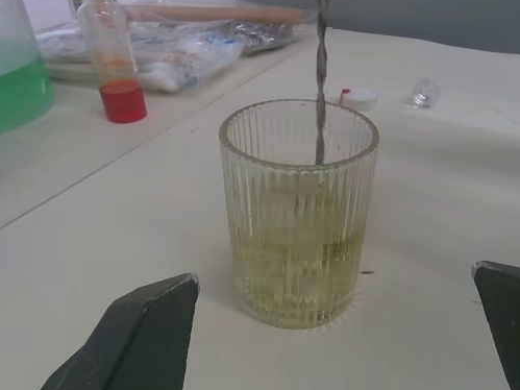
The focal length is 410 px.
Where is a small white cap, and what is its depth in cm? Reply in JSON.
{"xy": [363, 100], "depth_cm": 41.1}
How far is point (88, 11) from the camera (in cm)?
33.8
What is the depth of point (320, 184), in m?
0.161
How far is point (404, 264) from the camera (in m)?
0.237
